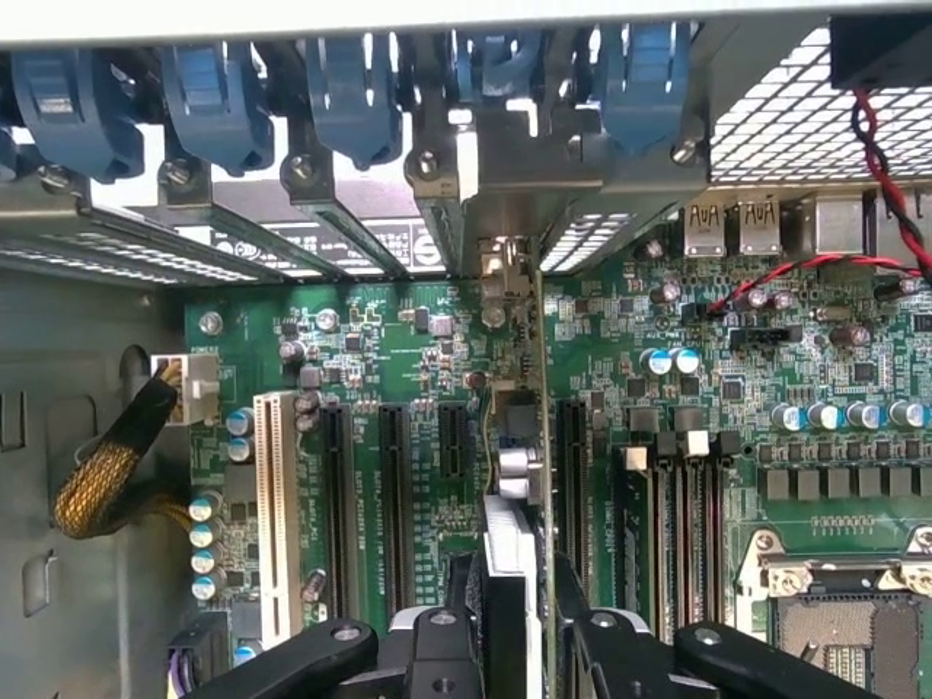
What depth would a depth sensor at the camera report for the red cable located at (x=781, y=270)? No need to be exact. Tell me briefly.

Approximately 16 centimetres.

